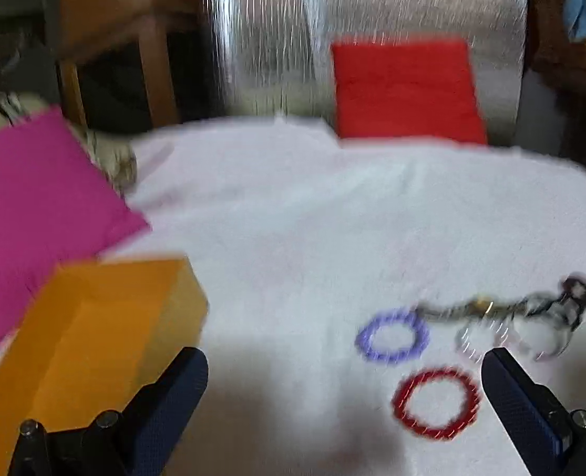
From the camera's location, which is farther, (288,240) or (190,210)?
(190,210)

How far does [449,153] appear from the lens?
0.60m

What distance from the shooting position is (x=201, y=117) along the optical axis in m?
0.99

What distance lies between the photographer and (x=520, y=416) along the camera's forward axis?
63mm

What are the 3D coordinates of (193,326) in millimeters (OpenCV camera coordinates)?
(-90, 76, 269)

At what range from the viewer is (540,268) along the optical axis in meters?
0.28

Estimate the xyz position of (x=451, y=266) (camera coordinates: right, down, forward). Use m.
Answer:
(0.167, 0.029, 0.311)

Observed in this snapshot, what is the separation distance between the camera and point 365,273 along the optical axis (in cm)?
32.6

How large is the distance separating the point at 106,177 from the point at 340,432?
1.876 ft

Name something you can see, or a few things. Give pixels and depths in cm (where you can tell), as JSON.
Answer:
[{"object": "orange cardboard box", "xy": [80, 354], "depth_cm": 27.5}, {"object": "magenta cushion", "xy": [12, 218]}]

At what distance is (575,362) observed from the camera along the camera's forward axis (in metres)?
0.18

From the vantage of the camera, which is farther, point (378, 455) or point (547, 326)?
point (547, 326)

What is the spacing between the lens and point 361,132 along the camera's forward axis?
2.482ft

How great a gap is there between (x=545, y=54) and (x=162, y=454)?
1024 millimetres

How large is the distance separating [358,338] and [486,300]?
4.92 inches

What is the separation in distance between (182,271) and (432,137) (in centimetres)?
68.7

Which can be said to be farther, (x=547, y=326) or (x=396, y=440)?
(x=547, y=326)

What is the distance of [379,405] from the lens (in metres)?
0.20
